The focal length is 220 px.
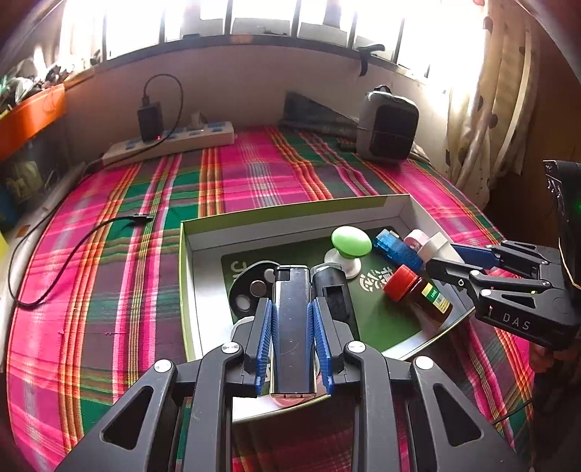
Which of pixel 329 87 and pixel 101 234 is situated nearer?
pixel 101 234

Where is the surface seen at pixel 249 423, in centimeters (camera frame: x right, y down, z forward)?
(-2.4, 10.7, 10.3)

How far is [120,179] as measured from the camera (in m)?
0.266

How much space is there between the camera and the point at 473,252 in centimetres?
15.2

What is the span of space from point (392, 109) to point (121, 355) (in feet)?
1.533

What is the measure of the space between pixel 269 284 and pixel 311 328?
4.9 centimetres

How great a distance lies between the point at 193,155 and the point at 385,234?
30.7cm

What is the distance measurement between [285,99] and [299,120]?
0.194 ft

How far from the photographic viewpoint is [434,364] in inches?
2.36

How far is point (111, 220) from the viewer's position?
18.6cm

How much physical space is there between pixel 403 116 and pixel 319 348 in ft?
1.297

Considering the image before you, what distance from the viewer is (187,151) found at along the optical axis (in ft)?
1.101

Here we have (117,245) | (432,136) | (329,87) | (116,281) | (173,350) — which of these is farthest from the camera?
(432,136)

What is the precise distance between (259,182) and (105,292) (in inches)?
8.60

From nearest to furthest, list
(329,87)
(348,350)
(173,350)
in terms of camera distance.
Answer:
(348,350) → (173,350) → (329,87)

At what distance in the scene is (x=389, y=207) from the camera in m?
0.234

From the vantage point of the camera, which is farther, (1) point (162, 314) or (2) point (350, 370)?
(1) point (162, 314)

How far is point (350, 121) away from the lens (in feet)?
1.396

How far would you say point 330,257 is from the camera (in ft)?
0.631

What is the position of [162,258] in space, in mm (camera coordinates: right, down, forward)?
(-115, 10, 179)

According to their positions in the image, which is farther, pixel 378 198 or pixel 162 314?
pixel 378 198

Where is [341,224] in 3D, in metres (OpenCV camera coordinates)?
(0.053, -0.023, 0.225)

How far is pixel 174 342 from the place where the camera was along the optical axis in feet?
0.431
